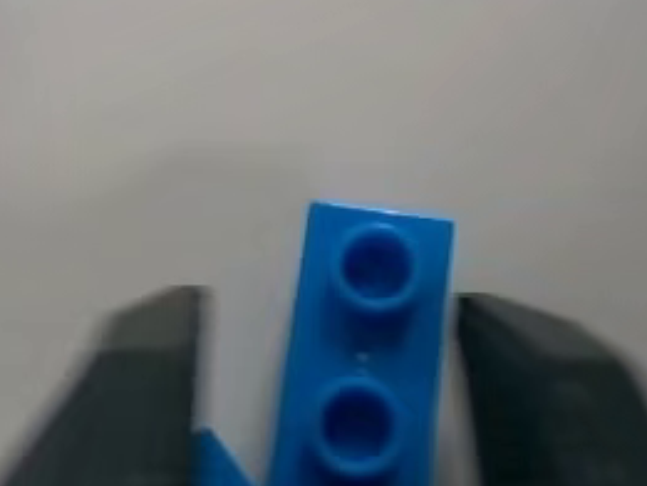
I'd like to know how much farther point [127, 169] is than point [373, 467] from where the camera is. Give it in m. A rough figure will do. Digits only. 0.03
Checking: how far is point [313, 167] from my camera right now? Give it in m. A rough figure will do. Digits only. 0.12
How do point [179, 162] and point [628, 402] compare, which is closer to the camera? point [628, 402]
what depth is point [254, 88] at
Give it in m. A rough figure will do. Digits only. 0.13
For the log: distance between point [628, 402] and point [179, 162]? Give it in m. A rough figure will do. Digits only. 0.07
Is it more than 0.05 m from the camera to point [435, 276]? yes
